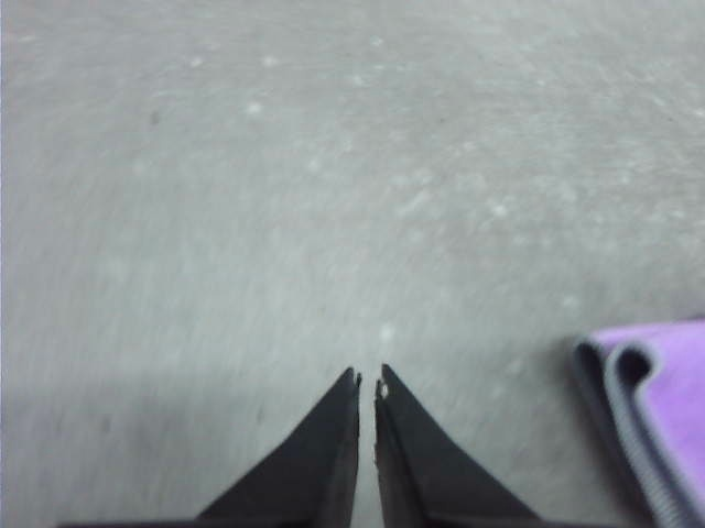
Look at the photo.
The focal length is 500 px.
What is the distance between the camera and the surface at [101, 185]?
About 35 cm
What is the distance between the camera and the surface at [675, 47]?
About 59 cm
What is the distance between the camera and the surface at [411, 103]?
About 46 cm
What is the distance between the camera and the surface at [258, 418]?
About 26 cm
